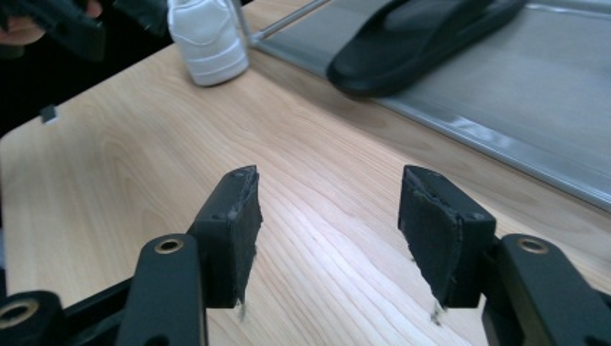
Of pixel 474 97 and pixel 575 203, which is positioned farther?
pixel 474 97

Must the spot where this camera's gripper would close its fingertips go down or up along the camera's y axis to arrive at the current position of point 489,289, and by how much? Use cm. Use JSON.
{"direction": "down", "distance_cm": 2.0}

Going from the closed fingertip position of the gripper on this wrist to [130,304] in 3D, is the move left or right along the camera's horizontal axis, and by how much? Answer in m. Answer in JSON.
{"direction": "left", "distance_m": 0.038}

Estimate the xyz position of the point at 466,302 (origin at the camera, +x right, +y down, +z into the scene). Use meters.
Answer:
(0.039, 0.031, 0.075)

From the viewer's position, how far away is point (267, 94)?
377 mm

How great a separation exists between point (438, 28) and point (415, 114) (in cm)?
8.8

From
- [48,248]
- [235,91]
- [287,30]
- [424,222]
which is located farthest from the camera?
[287,30]

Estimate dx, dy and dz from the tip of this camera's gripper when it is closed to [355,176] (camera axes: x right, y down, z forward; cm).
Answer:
(3.4, -0.3, 15.7)

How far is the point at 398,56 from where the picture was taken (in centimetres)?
30.7

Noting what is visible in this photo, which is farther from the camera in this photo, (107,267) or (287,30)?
(287,30)

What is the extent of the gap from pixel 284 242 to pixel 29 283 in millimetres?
228

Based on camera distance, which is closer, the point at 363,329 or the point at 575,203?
the point at 363,329

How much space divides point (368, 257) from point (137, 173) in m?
0.256

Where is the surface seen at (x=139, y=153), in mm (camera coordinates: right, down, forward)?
(-188, -22, 355)

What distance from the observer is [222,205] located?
0.251ft

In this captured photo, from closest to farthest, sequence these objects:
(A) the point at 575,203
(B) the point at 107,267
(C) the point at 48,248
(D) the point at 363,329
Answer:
(D) the point at 363,329, (A) the point at 575,203, (B) the point at 107,267, (C) the point at 48,248

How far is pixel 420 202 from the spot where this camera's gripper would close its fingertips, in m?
0.035

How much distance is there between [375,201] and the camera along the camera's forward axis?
0.817 ft

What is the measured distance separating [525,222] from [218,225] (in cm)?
22.3

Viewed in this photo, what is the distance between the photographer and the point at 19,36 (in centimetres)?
24.8

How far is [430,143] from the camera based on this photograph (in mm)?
275

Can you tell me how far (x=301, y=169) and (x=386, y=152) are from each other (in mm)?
78

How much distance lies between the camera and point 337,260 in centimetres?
22.4

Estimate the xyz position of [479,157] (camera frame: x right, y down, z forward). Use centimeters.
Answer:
(14.2, -1.2, 25.4)

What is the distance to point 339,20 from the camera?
0.449m

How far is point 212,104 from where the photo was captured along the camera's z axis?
1.272 feet

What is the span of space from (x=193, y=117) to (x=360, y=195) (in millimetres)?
234
